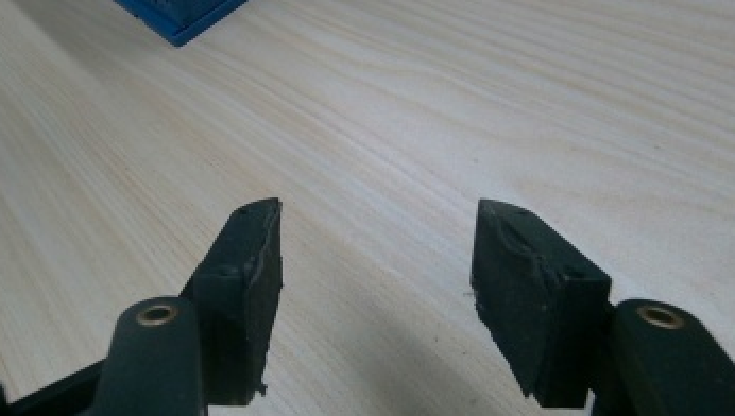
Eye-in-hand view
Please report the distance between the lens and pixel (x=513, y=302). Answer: Around 82 millimeters
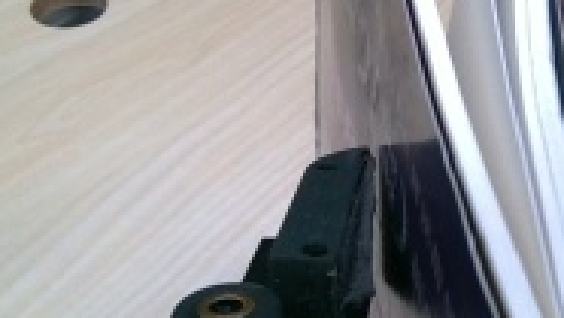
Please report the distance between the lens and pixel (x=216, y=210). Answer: Around 377 millimeters
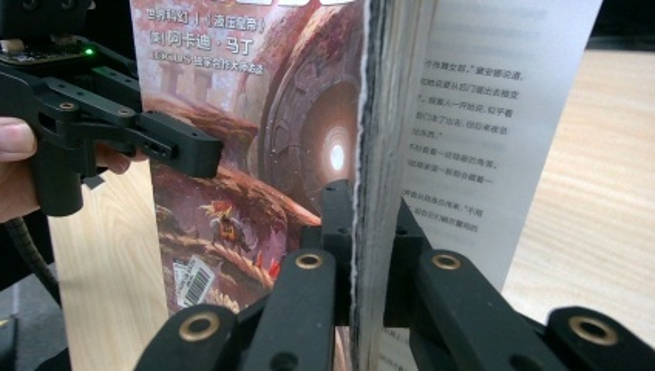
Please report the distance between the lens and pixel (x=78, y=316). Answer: Around 283 millimeters
